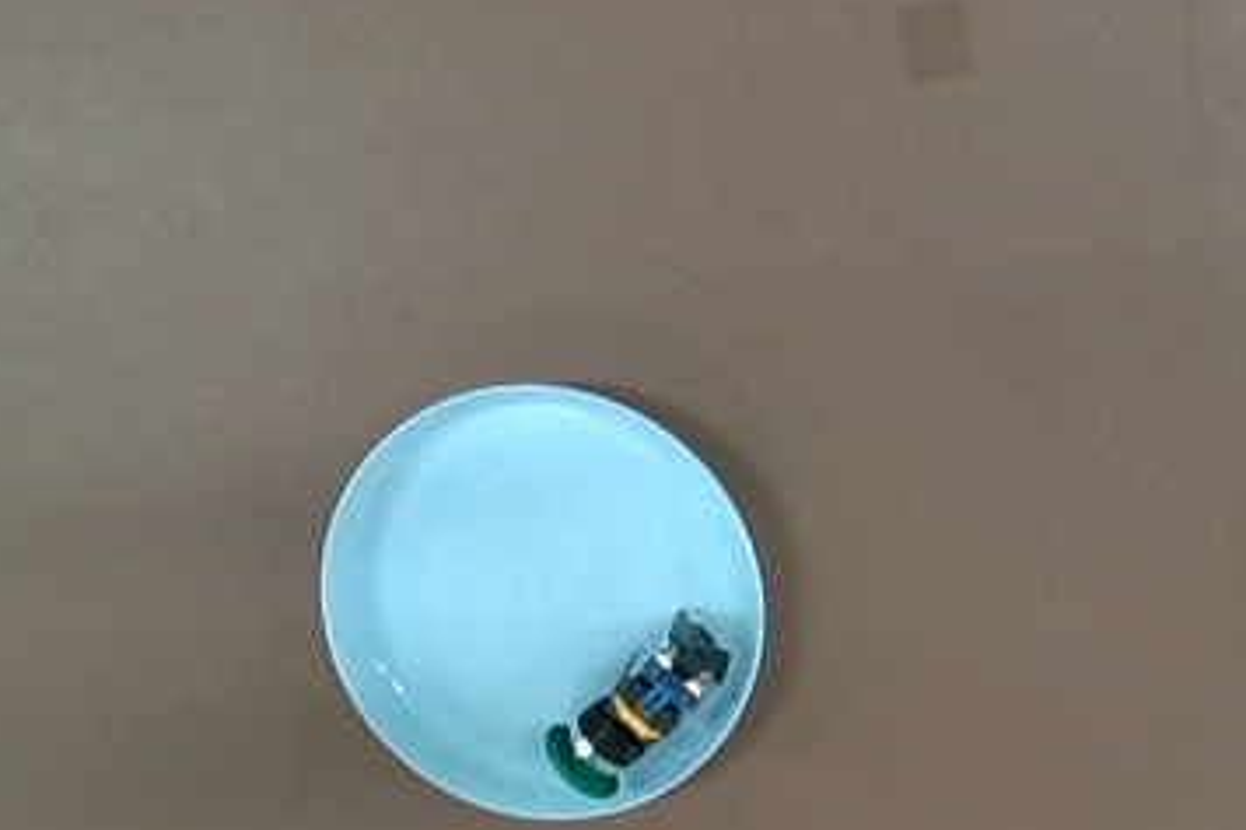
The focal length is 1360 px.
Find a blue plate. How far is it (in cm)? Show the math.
Location: (481, 555)
Edges: (320, 604), (764, 604)
Size in the image = 764 - 320 = 444 px
Physical size ≈ 18.7 cm
Depth = focal length · physical size / size in the image = 1360 · 18.7 / 444 = 57.3 cm
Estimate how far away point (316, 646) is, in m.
0.586
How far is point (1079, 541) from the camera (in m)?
0.547
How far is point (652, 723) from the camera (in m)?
0.541
